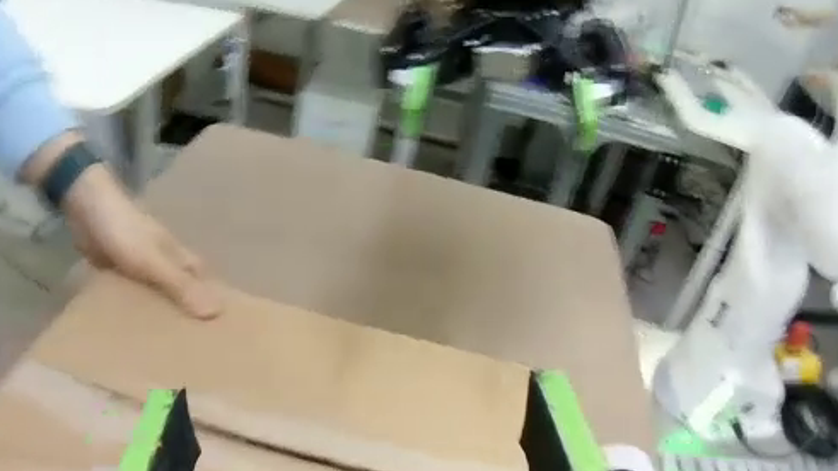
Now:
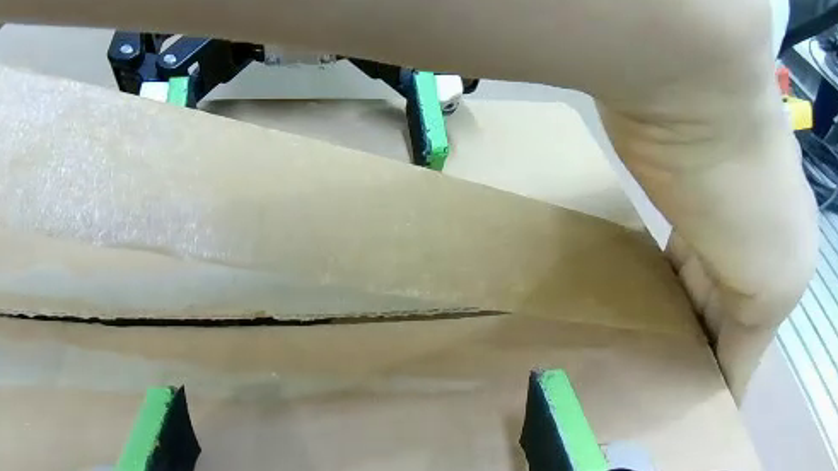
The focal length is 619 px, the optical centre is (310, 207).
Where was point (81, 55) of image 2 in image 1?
[240, 202]
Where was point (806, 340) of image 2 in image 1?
out of view
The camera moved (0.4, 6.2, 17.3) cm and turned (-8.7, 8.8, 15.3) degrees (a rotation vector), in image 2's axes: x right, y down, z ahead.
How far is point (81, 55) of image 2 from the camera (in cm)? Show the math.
Same point in image 1: (240, 202)
Lens distortion: too large to triangulate
Depth ≈ 52.2 cm
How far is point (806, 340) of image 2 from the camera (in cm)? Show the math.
Same point in image 1: out of view, so can't triangulate
Depth ≈ 43.7 cm
